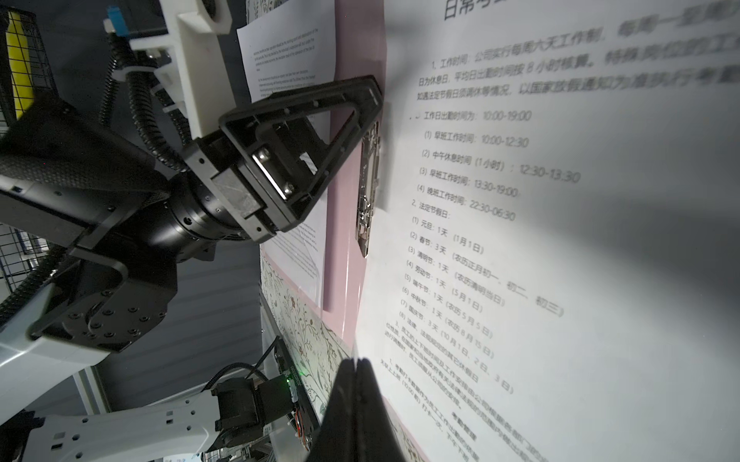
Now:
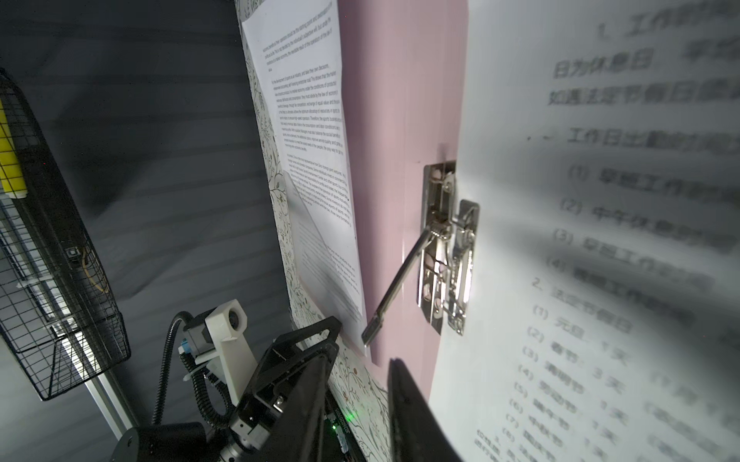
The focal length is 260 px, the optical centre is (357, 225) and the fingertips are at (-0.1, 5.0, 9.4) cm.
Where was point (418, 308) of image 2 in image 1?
[356, 241]
